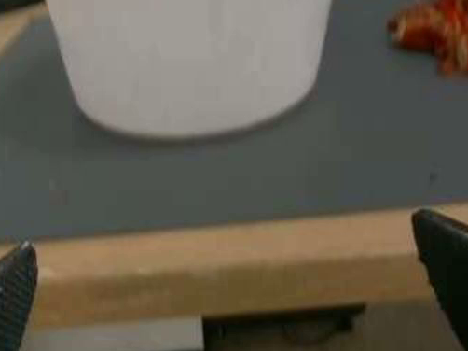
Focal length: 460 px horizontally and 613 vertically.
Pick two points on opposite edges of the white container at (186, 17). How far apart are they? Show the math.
Real span ≈ 18.0 cm
Opposite edges: (57, 31), (329, 3)
Span in the image = √((329 − 57)² + (31 − 3)²) = 273 px
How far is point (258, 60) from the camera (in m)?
0.289
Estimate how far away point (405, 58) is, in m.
0.361
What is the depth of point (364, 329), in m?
1.235
